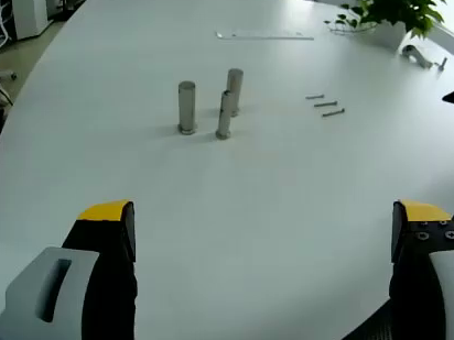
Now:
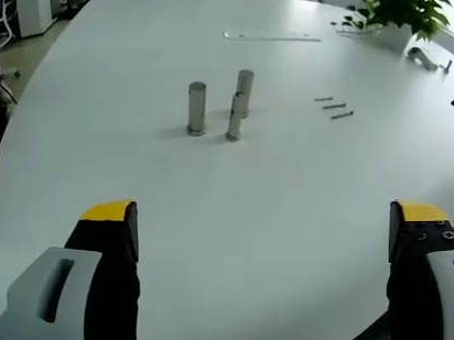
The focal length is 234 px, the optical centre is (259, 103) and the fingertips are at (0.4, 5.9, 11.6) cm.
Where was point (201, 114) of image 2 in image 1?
[191, 113]
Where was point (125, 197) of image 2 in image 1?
[121, 197]
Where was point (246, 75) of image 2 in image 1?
[235, 74]
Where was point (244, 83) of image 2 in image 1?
[233, 81]
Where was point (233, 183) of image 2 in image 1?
[223, 181]
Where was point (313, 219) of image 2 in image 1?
[305, 219]
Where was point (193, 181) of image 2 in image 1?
[183, 180]
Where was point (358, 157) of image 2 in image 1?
[351, 155]
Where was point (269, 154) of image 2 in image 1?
[259, 153]
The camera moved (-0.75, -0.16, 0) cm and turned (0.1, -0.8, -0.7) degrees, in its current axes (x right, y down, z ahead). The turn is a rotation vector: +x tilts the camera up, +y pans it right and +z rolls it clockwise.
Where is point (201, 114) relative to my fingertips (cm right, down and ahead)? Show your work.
Match in image 1: (191, 113)
Lens distortion: small
With the camera's turn undone = (191, 113) rotated by (-0.1, 0.8, 0.7) degrees = (194, 113)
Parallax in x = 194 - 201 = -7 px, too small to triangulate
Depth by eye ≈ 26.2 cm
Right of the camera = (x - centre x) · depth / focal length = (201 - 259) · 26.2 / 234 = -6.5 cm
Down from the camera = (y - centre y) · depth / focal length = (114 - 103) · 26.2 / 234 = 1.2 cm
From the fingertips = (right, down, depth) - fingertips = (-6.5, 1.2, 26.2) - (0.4, 5.9, 11.6) = (-6.9, -4.7, 14.6) cm
If I closed now, would that point be between the fingertips? no
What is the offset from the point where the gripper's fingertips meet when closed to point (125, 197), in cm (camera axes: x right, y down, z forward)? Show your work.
Match in image 1: (121, 197)
Lens distortion: too large to triangulate
Depth by eye ≈ 18.8 cm
Right of the camera ≈ -13.1 cm
Down from the camera ≈ 9.2 cm
From the fingertips = (right, down, depth) - fingertips = (-13.1, 9.2, 18.8) - (0.4, 5.9, 11.6) = (-13.5, 3.3, 7.2) cm
If I closed now, would that point be between the fingertips? no
